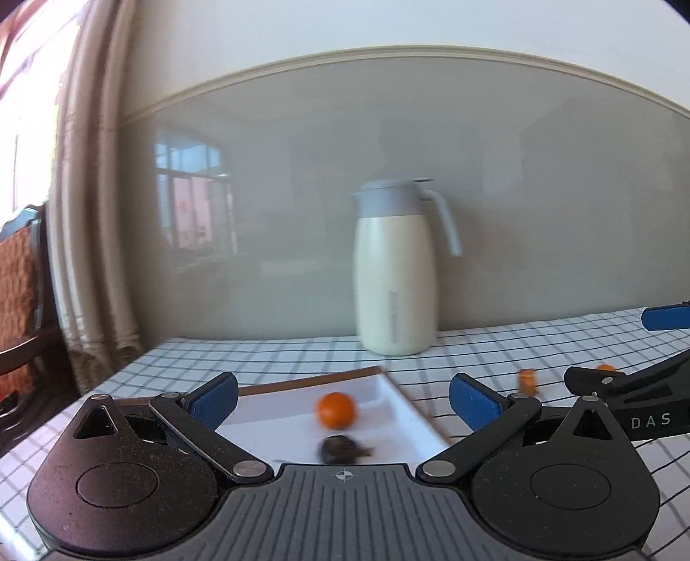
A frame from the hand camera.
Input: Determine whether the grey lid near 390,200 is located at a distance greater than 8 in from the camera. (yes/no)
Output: Yes.
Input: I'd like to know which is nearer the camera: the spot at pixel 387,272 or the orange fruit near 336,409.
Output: orange fruit near 336,409
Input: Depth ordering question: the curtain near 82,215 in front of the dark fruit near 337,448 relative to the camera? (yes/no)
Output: No.
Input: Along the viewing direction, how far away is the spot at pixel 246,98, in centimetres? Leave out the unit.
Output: 54.8
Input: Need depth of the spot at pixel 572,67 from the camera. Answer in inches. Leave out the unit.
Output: 17.6
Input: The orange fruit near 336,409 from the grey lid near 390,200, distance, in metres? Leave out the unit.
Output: 0.305
